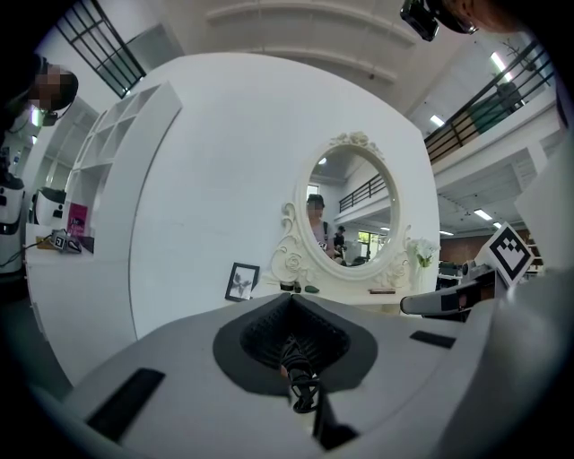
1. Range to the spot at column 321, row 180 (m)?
0.578 m or so.
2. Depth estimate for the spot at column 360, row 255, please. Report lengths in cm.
It's 54.8 cm away.
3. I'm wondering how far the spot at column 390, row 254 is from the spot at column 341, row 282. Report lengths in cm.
Just about 26.7 cm.
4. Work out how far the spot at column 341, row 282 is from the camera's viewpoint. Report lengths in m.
That's 0.497 m.
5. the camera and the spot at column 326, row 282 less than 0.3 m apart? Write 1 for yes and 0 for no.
0
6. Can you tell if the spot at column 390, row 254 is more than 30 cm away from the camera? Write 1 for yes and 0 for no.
1
